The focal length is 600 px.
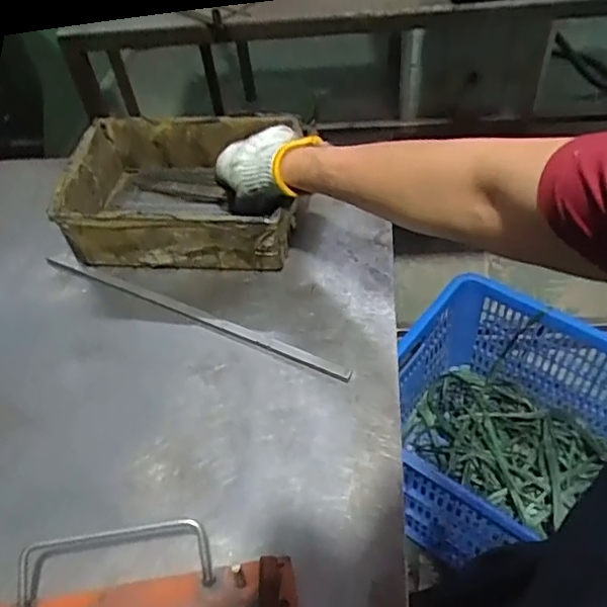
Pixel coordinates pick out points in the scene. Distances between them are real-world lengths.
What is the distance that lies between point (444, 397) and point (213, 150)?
78.3 cm

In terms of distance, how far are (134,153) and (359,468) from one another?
461mm

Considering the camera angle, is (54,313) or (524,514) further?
(524,514)

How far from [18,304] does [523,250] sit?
48.8 centimetres

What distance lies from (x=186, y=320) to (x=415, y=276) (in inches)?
42.74

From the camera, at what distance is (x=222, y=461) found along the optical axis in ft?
1.605

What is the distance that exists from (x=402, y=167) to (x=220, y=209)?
0.245 meters

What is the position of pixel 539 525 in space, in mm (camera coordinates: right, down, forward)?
(410, 386, 1037)

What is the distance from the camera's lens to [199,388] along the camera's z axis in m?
0.531

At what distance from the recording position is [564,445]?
1.136 metres

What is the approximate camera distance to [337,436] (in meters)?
0.498

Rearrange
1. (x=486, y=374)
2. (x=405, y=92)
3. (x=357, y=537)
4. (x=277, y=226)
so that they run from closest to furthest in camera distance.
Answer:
(x=357, y=537) < (x=277, y=226) < (x=486, y=374) < (x=405, y=92)

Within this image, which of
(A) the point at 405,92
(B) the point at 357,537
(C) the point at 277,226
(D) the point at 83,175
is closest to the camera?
(B) the point at 357,537

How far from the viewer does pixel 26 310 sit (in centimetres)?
60.5

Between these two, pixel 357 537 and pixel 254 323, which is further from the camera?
pixel 254 323

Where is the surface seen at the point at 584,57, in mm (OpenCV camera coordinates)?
(699, -613, 1486)

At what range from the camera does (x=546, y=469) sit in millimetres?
1080

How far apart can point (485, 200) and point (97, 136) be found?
1.493 feet

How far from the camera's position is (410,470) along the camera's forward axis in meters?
0.922

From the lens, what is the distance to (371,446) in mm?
493

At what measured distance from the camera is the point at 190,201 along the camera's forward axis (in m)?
0.682

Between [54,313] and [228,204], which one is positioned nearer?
[54,313]

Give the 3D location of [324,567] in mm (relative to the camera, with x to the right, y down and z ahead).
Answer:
(15, 191, 433)
